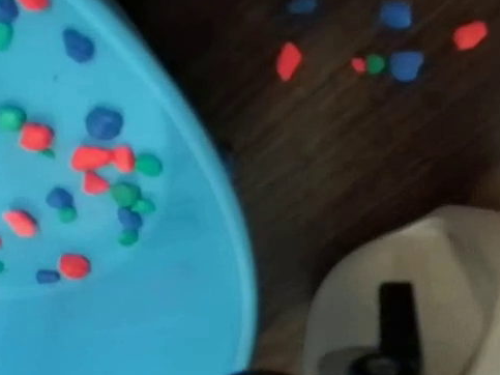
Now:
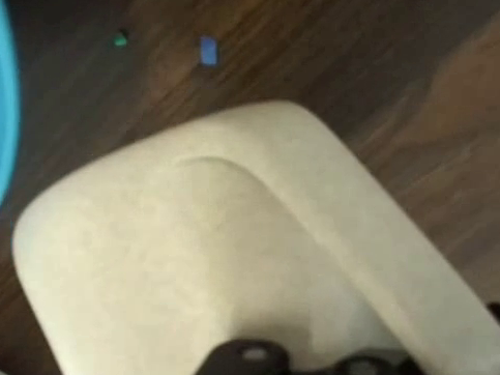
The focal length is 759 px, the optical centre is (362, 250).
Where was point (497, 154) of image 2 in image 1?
out of view
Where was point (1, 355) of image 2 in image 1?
out of view
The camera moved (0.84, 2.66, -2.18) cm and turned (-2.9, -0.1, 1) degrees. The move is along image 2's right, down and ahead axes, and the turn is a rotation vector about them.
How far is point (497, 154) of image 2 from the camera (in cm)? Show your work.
Match in image 1: out of view, so can't triangulate
Estimated depth ≈ 25.6 cm
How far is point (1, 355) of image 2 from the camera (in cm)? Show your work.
Match in image 1: out of view, so can't triangulate
Estimated depth ≈ 32.7 cm
